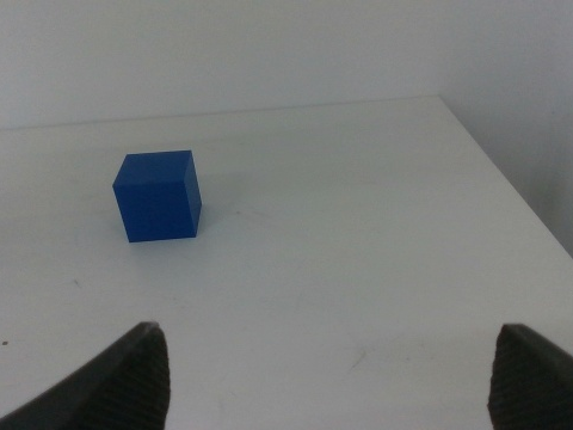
How far away from the fingertips is the blue cube, in millimetres? No need to be exact.
=> Around 298 mm to the blue cube.
